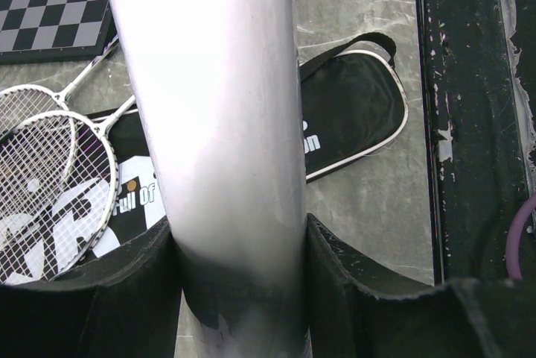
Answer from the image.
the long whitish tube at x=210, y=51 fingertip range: 8.5 cm.
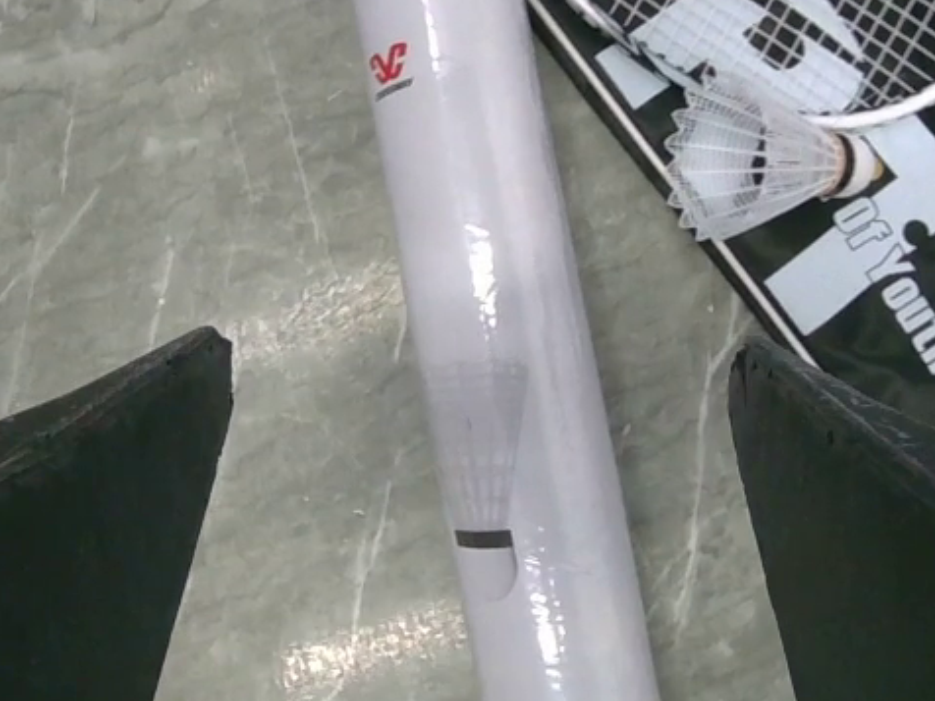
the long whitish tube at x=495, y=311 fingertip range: 15.2 cm.
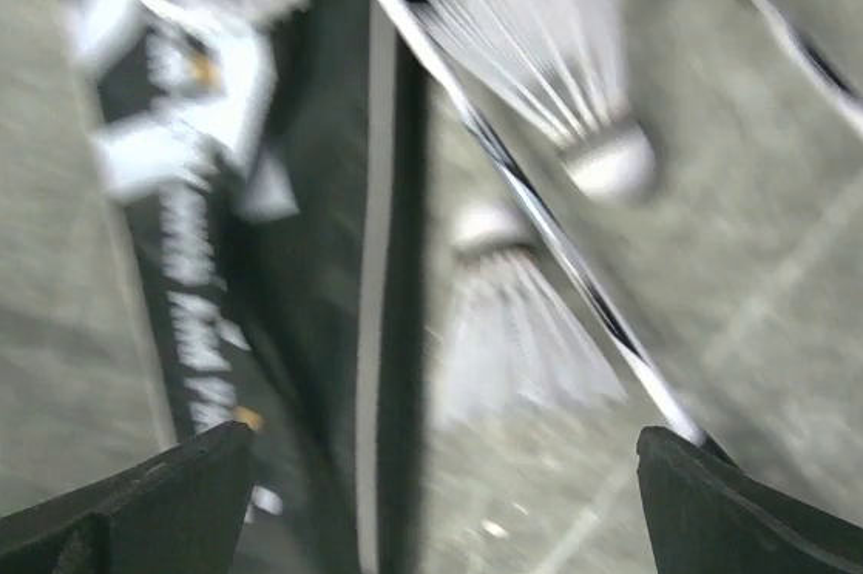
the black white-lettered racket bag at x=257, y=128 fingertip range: 18.1 cm.
